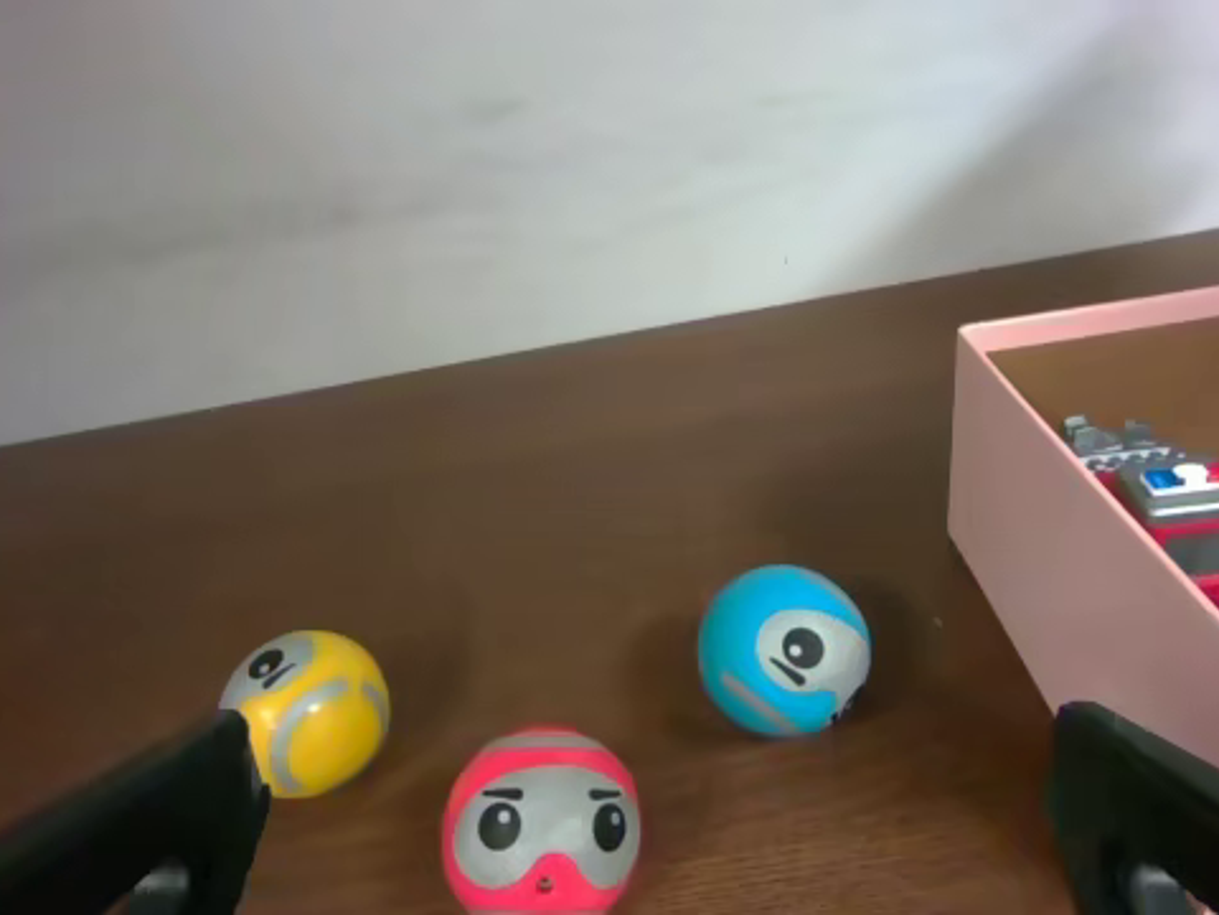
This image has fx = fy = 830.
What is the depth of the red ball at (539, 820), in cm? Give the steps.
Physical span ~ 5.5 cm
Edge pixels: (443, 820), (641, 820)
Span in the image = 641 - 443 = 198 px
Distance = focal length * physical span / span in the image = 830 * 5.5 / 198 = 23.1 cm
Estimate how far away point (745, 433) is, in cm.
47.3
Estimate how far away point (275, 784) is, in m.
0.274
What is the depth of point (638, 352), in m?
0.585
